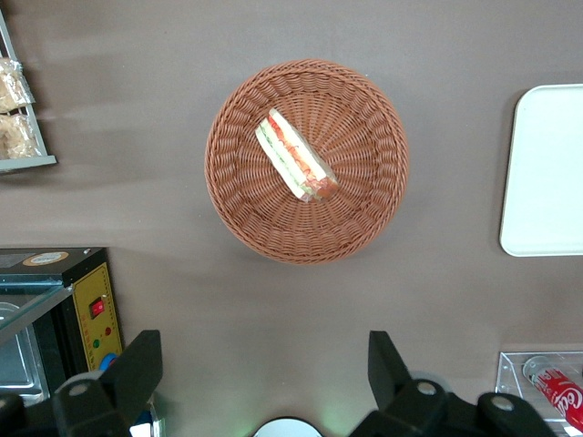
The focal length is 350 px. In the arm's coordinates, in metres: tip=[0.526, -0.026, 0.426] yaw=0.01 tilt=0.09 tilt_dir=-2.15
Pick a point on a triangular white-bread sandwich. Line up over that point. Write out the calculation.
Triangular white-bread sandwich: pixel (295, 157)
Spot straight below the gripper: (296, 195)
Offset right in the image ≈ 0.002 m
Offset up in the image ≈ 0.065 m
Image right, in the arm's axes = (cos(yaw), sin(yaw)) = (cos(0.01), sin(0.01)) = (1.000, 0.010)
Image up, in the arm's axes = (-sin(yaw), cos(yaw)) = (-0.010, 1.000)
Move = offset right * image right + offset up * image up = 0.002 * (1.000, 0.010) + 0.065 * (-0.010, 1.000) = (0.001, 0.065) m
Goal = tip + move = (0.526, -0.026) + (0.001, 0.065) = (0.527, 0.039) m
Distance to move = sqrt(0.001^2 + 0.065^2) = 0.065 m
Lined up already (within 0.02 m)? 0.065 >= 0.02, so no
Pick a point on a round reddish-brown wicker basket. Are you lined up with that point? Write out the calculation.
Round reddish-brown wicker basket: pixel (364, 218)
Spot straight below the gripper: (296, 195)
Offset right in the image ≈ 0.106 m
Offset up in the image ≈ -0.034 m
Image right, in the arm's axes = (cos(yaw), sin(yaw)) = (cos(0.01), sin(0.01)) = (1.000, 0.010)
Image up, in the arm's axes = (-sin(yaw), cos(yaw)) = (-0.010, 1.000)
Move = offset right * image right + offset up * image up = 0.106 * (1.000, 0.010) + (-0.034) * (-0.010, 1.000) = (0.106, -0.033) m
Goal = tip + move = (0.526, -0.026) + (0.106, -0.033) = (0.632, -0.059) m
Distance to move = sqrt(0.106^2 + (-0.033)^2) = 0.111 m
Lined up (within 0.02 m)? 0.111 >= 0.02, so no
